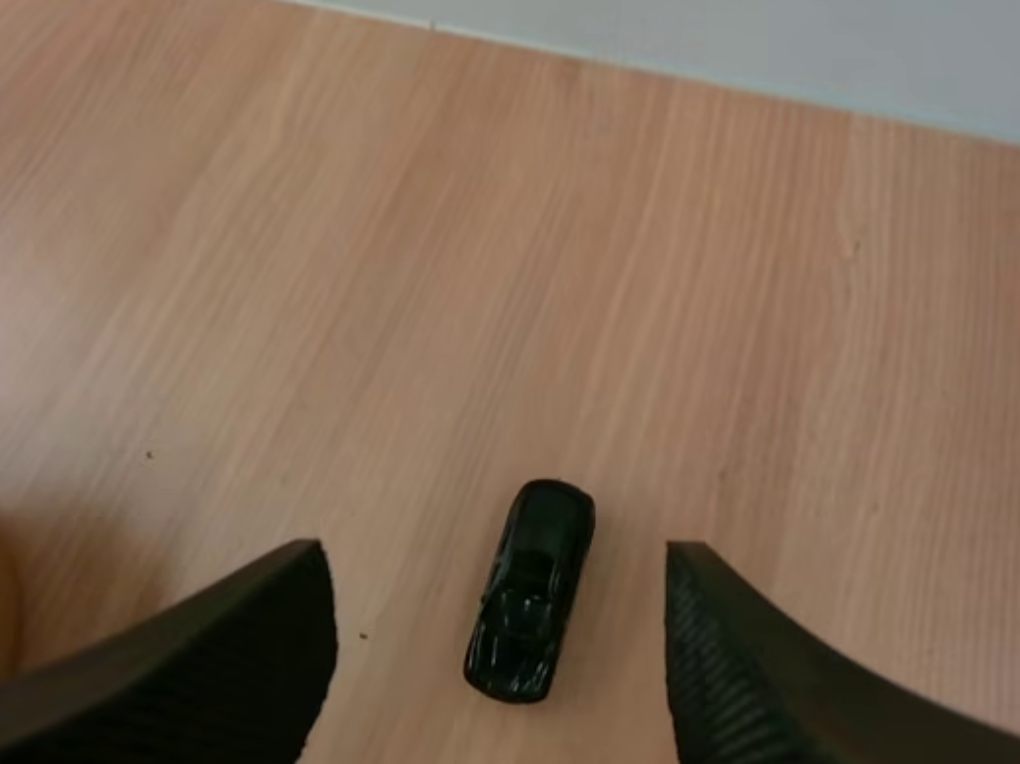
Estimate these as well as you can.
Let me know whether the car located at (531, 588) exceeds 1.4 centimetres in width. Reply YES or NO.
YES
